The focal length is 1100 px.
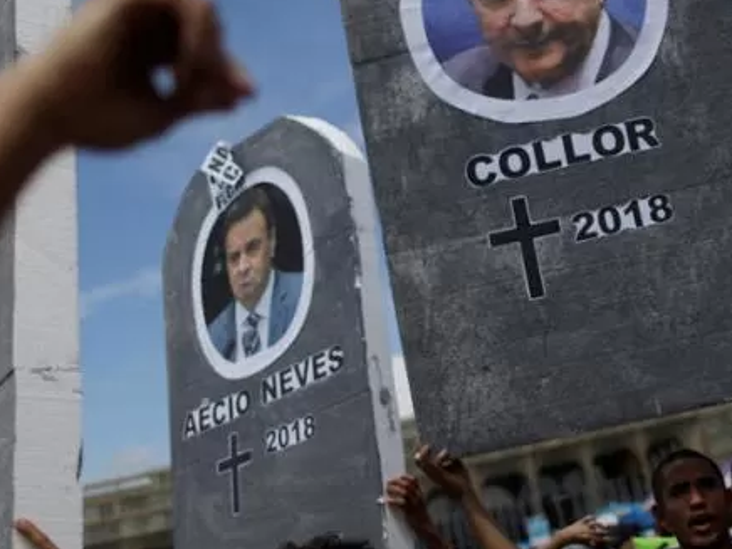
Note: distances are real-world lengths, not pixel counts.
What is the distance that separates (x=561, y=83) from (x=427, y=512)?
1.55 m

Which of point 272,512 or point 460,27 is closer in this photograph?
point 460,27

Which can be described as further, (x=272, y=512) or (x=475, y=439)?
(x=272, y=512)

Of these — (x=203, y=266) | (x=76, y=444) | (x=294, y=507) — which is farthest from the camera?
(x=203, y=266)

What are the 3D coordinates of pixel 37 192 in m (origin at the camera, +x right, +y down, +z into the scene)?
(-0.71, -0.18, 2.35)

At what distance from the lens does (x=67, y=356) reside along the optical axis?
233 centimetres

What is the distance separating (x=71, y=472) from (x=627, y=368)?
1.67 metres

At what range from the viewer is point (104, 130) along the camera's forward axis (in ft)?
2.45

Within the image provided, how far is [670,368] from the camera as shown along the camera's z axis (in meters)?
3.22

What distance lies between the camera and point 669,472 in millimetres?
3346

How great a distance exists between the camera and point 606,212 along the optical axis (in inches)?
132

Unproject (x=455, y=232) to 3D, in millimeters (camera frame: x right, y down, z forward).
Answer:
(277, -133, 3404)

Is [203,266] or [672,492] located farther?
[203,266]

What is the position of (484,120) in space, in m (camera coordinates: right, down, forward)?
(0.38, -0.49, 3.48)

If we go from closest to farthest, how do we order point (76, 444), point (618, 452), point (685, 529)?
point (76, 444)
point (685, 529)
point (618, 452)

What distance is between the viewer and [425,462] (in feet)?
10.8

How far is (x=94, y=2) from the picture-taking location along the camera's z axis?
0.76 meters

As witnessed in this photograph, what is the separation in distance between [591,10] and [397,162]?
0.80 meters

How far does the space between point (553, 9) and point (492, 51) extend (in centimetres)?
24

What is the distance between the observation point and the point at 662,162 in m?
3.35

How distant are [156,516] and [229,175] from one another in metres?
24.2

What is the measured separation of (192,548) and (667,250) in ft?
10.2

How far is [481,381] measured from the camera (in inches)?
129
